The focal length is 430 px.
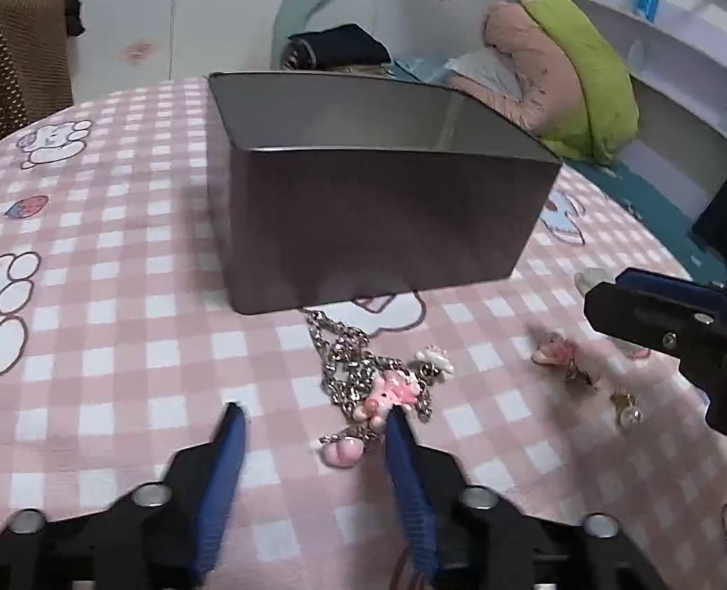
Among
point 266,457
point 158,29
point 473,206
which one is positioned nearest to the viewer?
point 266,457

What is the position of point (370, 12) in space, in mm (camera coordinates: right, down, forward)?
(57, -1107, 1418)

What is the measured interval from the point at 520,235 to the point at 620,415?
0.10m

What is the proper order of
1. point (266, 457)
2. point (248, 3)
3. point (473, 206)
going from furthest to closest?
point (248, 3)
point (473, 206)
point (266, 457)

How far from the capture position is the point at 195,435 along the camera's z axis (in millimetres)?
118

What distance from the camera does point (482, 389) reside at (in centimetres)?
15.6

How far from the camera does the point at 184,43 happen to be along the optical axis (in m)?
1.17

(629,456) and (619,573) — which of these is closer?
(619,573)

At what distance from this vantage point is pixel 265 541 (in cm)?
9.9

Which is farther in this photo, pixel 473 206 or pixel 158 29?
pixel 158 29

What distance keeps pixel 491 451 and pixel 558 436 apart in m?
0.03

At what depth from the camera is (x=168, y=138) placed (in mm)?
257

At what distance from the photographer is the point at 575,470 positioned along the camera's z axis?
0.444ft

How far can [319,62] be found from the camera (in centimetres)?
121.0

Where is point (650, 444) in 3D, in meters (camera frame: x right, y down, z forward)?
(0.129, 0.063, 0.150)

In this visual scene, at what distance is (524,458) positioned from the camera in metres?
0.14

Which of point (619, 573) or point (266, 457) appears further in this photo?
point (266, 457)

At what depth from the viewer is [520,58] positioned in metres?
1.24

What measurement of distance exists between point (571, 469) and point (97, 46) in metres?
1.52

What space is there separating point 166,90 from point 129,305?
282 mm

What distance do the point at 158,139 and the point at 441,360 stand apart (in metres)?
0.23

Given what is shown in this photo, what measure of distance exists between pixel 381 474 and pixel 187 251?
0.12 metres

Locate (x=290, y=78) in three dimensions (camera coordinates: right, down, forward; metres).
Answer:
(-0.033, -0.106, 0.187)
